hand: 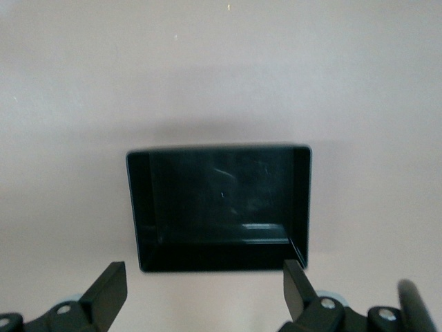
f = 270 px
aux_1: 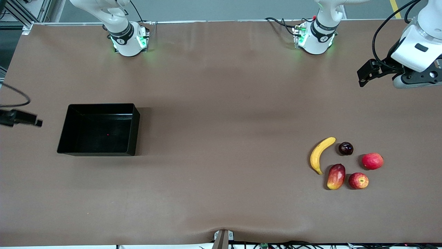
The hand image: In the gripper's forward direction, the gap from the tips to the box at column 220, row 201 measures 41.0 centimeters.
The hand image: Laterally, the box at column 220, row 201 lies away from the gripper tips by 0.9 centimeters right.
